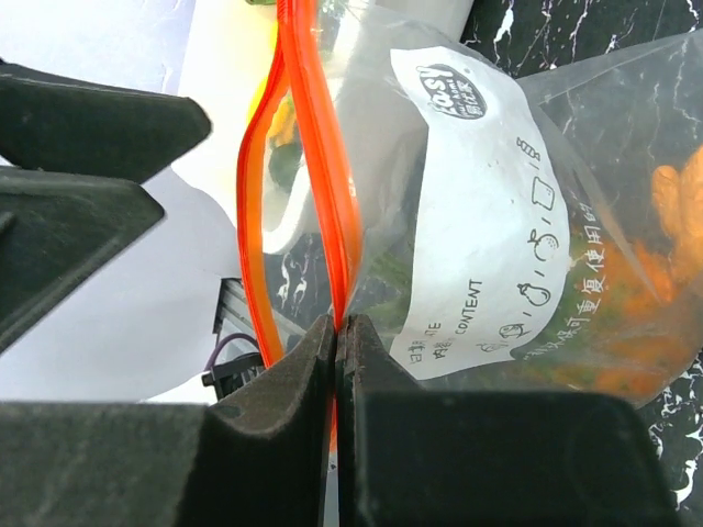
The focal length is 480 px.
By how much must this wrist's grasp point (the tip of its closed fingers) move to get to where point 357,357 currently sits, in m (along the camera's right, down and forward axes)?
(0.005, 0.002, -0.043)

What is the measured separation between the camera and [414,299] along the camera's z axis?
15.0 cm

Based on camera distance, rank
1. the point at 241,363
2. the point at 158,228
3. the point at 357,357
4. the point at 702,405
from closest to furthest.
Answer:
1. the point at 357,357
2. the point at 702,405
3. the point at 241,363
4. the point at 158,228

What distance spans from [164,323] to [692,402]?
0.680 meters

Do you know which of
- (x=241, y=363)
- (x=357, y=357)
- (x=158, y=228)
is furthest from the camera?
(x=158, y=228)

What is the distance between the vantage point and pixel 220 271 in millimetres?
777

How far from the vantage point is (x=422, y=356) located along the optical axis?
6.36 inches

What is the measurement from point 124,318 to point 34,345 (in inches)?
4.49

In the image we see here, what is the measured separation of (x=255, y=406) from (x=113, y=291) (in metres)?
0.686

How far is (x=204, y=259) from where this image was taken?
75.7cm

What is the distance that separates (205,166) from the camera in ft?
1.869

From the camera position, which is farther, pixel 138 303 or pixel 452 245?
pixel 138 303

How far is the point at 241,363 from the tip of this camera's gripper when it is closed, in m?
0.348

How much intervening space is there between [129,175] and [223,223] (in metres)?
0.579

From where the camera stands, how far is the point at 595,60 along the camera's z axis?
343 mm

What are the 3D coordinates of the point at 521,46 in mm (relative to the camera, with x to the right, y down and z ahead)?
(143, -183, 396)

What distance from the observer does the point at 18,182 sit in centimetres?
11.8

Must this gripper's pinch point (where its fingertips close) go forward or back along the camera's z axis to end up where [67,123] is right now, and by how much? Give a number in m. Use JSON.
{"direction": "forward", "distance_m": 0.029}

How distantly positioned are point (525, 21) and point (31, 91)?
1.214ft

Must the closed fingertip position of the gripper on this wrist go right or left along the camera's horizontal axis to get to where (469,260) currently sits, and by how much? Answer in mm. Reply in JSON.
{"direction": "right", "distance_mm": 42}

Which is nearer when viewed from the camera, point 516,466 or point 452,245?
point 516,466

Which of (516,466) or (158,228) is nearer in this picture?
(516,466)

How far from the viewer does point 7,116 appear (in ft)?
0.578

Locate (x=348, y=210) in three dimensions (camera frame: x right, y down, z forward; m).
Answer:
(-0.001, -0.014, 0.125)

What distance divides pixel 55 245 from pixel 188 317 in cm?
67.2

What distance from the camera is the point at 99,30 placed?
0.586 metres

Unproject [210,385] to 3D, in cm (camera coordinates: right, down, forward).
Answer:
(-13.6, 11.9, 46.4)
